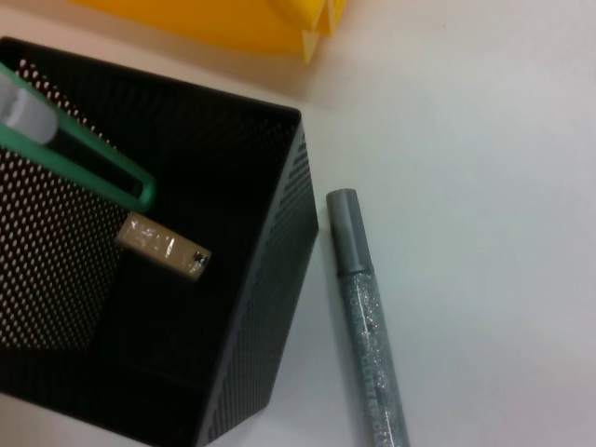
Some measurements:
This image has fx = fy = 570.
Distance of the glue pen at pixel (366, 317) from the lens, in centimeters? 20.5
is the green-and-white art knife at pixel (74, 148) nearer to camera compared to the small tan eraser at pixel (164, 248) Yep.
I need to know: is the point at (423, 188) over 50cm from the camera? Nope.
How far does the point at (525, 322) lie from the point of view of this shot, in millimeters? 206
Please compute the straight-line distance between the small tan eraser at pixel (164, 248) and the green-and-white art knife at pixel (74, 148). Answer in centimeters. 4.9
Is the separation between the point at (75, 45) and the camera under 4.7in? Nope.
